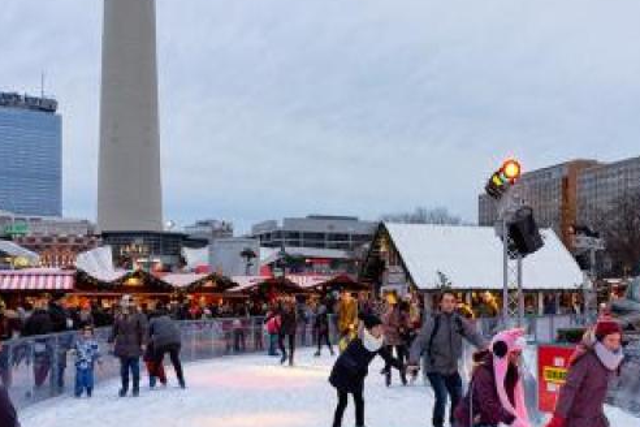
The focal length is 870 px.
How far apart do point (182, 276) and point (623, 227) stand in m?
45.1

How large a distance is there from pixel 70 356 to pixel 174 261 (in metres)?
55.3

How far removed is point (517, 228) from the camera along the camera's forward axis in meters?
11.5

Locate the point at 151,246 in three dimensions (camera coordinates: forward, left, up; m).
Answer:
(67.50, 12.82, -2.57)

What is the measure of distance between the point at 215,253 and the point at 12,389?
46276 mm

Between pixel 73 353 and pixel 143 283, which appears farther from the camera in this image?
pixel 143 283

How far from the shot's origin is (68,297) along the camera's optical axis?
3513 centimetres

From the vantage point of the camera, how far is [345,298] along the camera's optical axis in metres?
19.6

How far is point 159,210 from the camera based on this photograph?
68082 millimetres

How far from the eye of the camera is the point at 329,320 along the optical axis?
25179 mm

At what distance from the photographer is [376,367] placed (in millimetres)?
19498

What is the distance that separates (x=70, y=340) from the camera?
1575 cm

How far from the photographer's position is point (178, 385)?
16.4m

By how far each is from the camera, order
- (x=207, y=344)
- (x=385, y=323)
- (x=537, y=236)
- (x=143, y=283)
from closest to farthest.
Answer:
1. (x=537, y=236)
2. (x=385, y=323)
3. (x=207, y=344)
4. (x=143, y=283)

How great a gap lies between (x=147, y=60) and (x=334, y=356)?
147 ft

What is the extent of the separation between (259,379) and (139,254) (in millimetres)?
49659

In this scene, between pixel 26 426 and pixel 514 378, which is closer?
pixel 514 378

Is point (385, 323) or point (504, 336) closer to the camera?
point (504, 336)

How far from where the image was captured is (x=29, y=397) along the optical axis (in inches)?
537

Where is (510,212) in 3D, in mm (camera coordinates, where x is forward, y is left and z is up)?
(11616, -2584, 11)

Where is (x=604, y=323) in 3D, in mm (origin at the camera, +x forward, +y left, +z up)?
(6200, -2084, -805)

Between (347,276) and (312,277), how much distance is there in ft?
11.5

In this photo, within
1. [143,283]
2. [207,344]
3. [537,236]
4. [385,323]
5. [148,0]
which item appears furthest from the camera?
[148,0]
